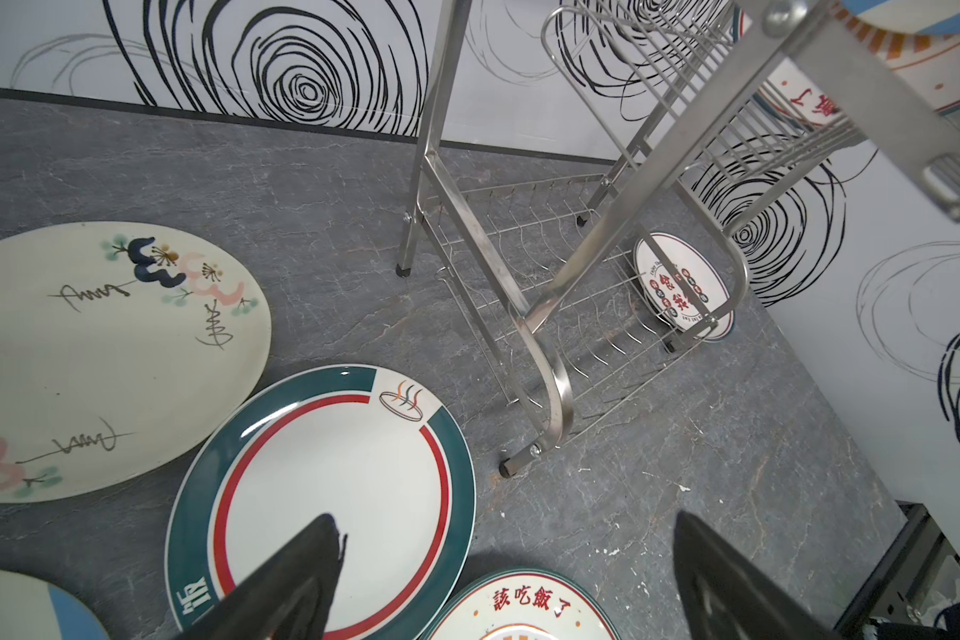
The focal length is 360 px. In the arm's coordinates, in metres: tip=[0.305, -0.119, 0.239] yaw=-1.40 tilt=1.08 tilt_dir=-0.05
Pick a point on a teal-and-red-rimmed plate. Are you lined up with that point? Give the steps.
Teal-and-red-rimmed plate: at (346, 443)
Going straight down, the gripper lands at: (391, 559)
Gap right in the picture ≈ -0.050 m
Gap up in the picture ≈ 0.078 m
Picture right, in the arm's axes = (cos(yaw), sin(yaw)) = (cos(-1.40), sin(-1.40)) = (0.170, -0.985)
Picture up, in the arm's axes = (-sin(yaw), cos(yaw)) = (0.985, 0.170)
Move = gap right · picture right + gap up · picture up = -0.050 · (0.170, -0.985) + 0.078 · (0.985, 0.170) = (0.068, 0.063) m
Target = tip + move = (0.305, -0.119) + (0.068, 0.063) = (0.373, -0.056) m
Distance to move = √(0.068² + 0.063²) = 0.093 m
Lined up (within 0.02 m)? 0.093 ≥ 0.02, so no
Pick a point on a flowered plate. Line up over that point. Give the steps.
Flowered plate: at (136, 316)
Going straight down, the gripper lands at: (391, 559)
Gap right in the picture ≈ -0.218 m
Gap up in the picture ≈ 0.152 m
Picture right, in the arm's axes = (cos(yaw), sin(yaw)) = (cos(-1.40), sin(-1.40)) = (0.170, -0.985)
Picture up, in the arm's axes = (-sin(yaw), cos(yaw)) = (0.985, 0.170)
Move = gap right · picture right + gap up · picture up = -0.218 · (0.170, -0.985) + 0.152 · (0.985, 0.170) = (0.113, 0.241) m
Target = tip + move = (0.305, -0.119) + (0.113, 0.241) = (0.418, 0.122) m
Distance to move = √(0.113² + 0.241²) = 0.266 m
Lined up to begin with (within 0.02 m)? 0.266 ≥ 0.02, so no
